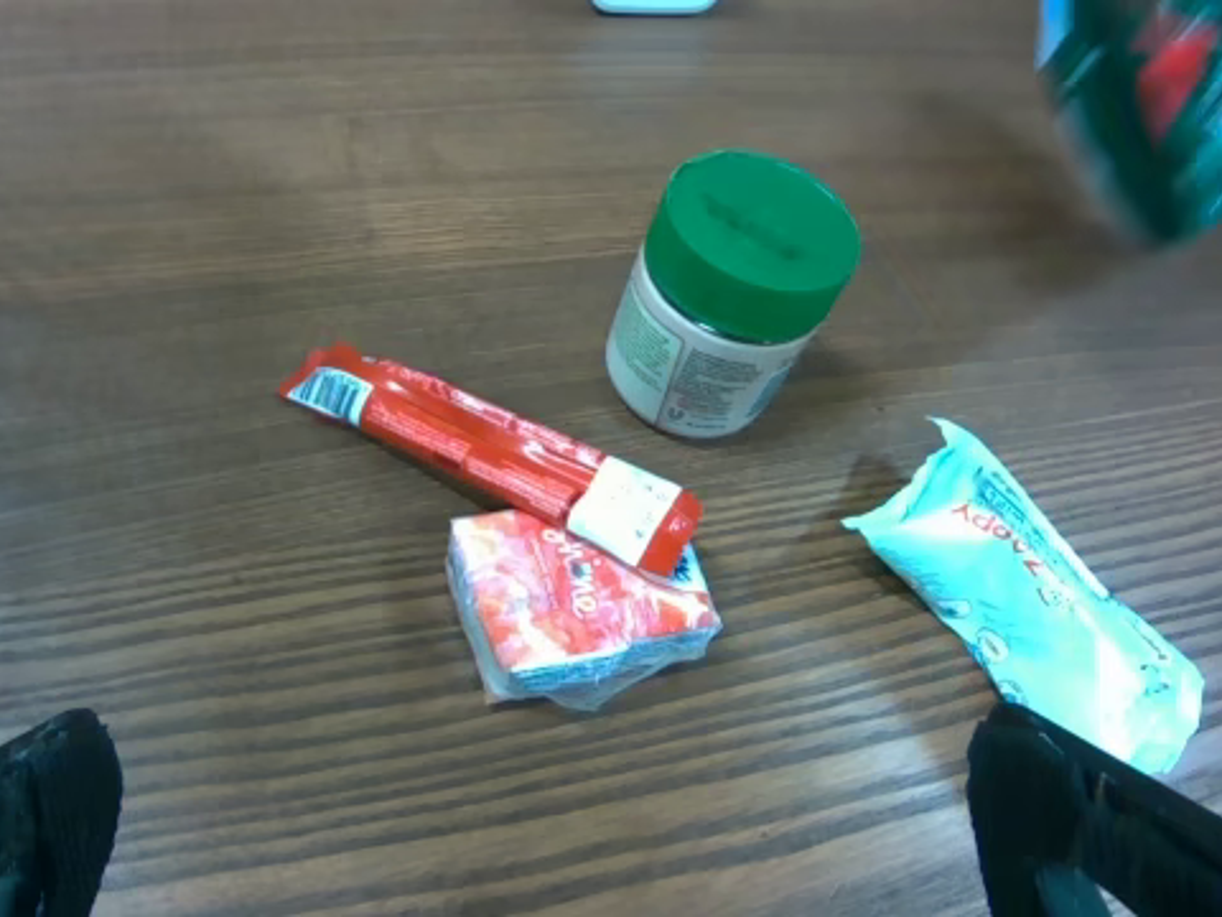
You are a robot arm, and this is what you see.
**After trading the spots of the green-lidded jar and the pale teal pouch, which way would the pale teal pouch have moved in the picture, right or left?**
left

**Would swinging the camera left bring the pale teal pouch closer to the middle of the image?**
no

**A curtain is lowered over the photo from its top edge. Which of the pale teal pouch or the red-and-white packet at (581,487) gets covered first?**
the red-and-white packet

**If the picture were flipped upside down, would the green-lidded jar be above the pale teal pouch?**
no

